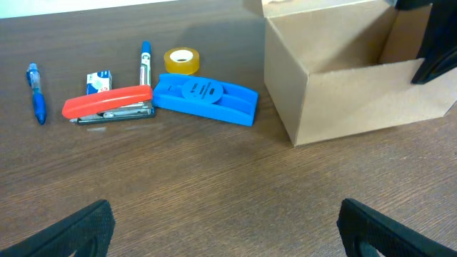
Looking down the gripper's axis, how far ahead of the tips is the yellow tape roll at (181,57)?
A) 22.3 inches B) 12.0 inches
B
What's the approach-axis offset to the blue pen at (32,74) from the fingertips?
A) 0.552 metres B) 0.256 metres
B
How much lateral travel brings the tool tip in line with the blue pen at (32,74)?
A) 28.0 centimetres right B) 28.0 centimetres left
B
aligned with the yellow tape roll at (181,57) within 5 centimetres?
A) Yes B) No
B
